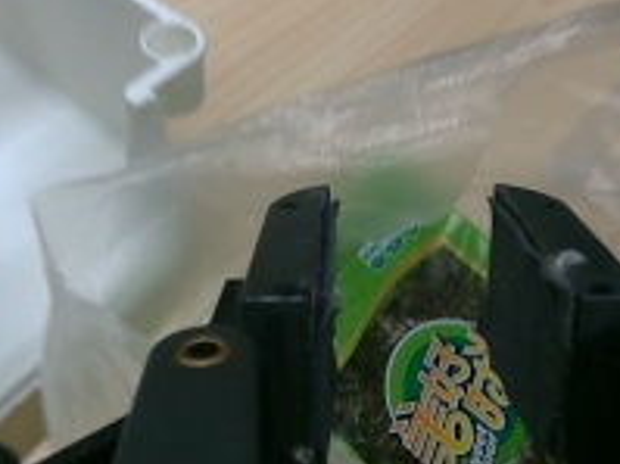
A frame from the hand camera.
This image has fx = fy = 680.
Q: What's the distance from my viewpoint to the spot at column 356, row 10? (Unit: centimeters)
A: About 34.3 centimeters from the camera.
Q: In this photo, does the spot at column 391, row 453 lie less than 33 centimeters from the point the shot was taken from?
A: Yes
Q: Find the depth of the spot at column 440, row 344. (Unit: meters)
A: Roughly 0.225 meters from the viewpoint.
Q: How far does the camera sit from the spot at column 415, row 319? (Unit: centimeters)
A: Approximately 22.7 centimeters.
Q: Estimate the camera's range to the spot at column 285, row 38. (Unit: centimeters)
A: Approximately 32.6 centimeters.
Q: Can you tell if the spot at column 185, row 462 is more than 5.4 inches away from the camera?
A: No
